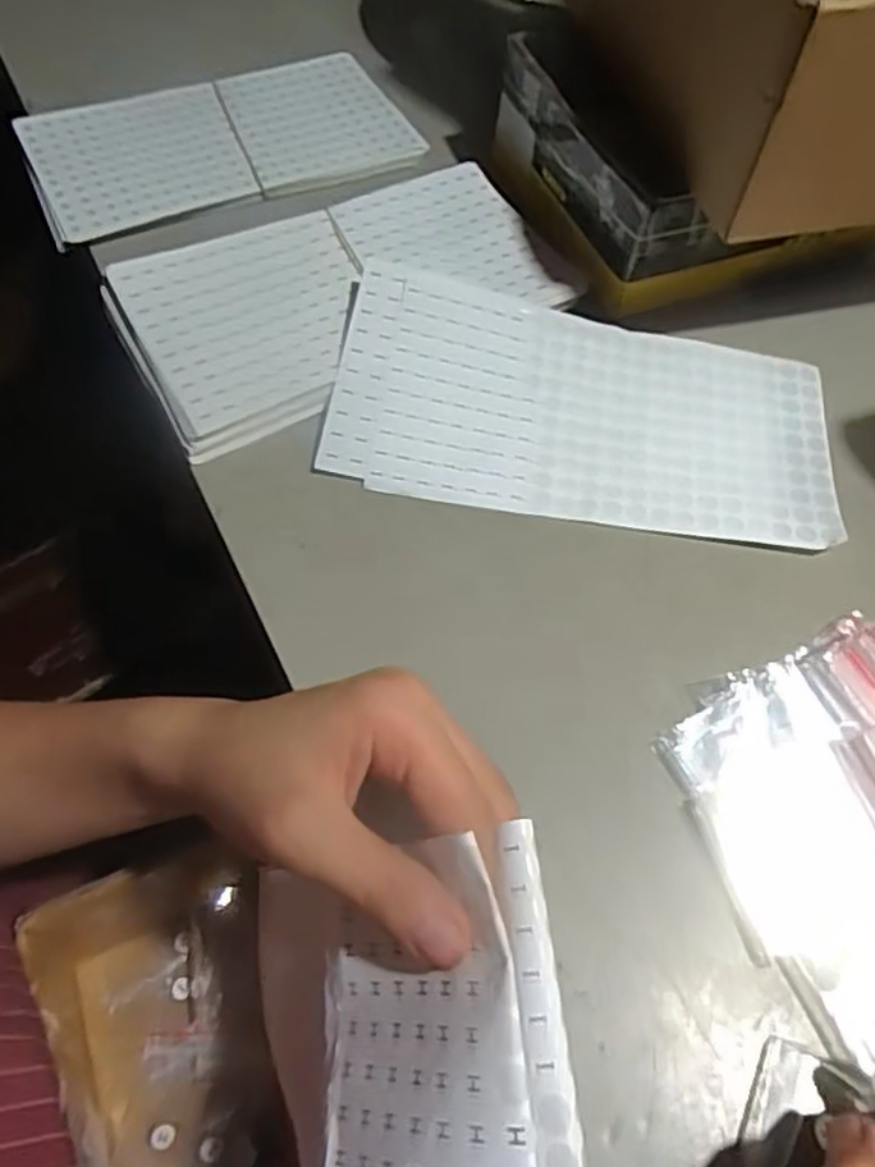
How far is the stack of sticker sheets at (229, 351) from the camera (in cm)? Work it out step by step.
Edges: (139, 368), (356, 274)
True size ≈ 12.7 cm
Size in the image = √((356 − 139)² + (368 − 274)²) = 236 px
Focal length ≈ 790 px
Distance from the camera = focal length × true size / size in the image = 790 × 12.7 / 236 = 42.5 cm
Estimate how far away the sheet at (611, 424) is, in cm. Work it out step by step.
Edges: (334, 379), (834, 479)
True size ≈ 26.0 cm
Size in the image = √((834 − 334)² + (479 − 379)²) = 510 px
Distance from the camera = focal length × true size / size in the image = 790 × 26.0 / 510 = 40.3 cm
